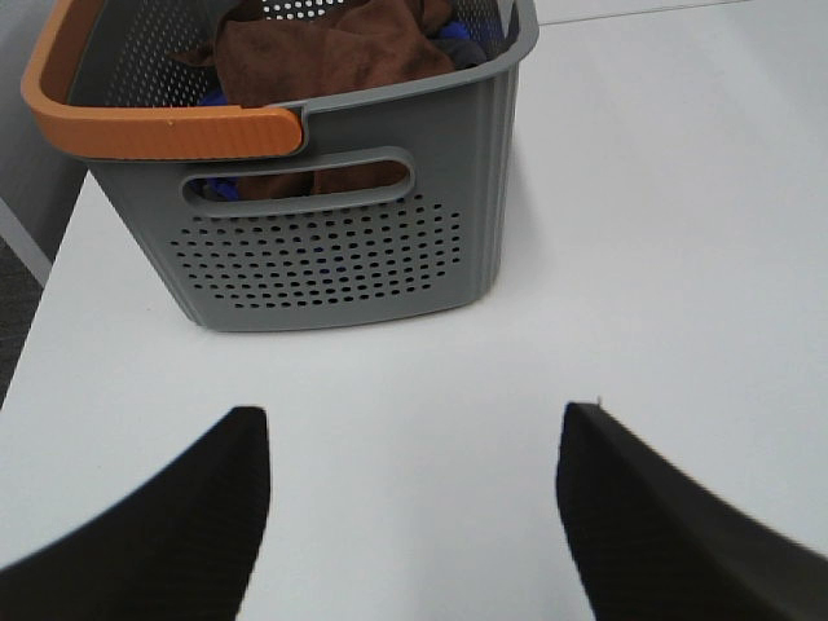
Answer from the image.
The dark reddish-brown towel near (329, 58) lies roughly 13.5 in from the fingertips.
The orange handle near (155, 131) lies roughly 9.2 in from the fingertips.
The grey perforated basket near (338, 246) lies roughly 10.5 in from the fingertips.
